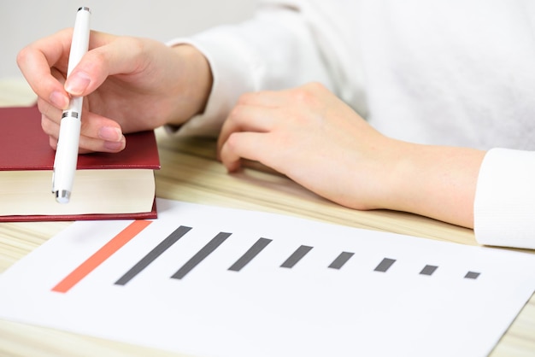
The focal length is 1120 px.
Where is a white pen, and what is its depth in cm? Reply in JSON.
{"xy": [71, 116], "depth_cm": 76.5}
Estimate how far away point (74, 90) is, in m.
0.78
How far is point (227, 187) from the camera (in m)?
0.88
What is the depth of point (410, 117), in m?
1.00
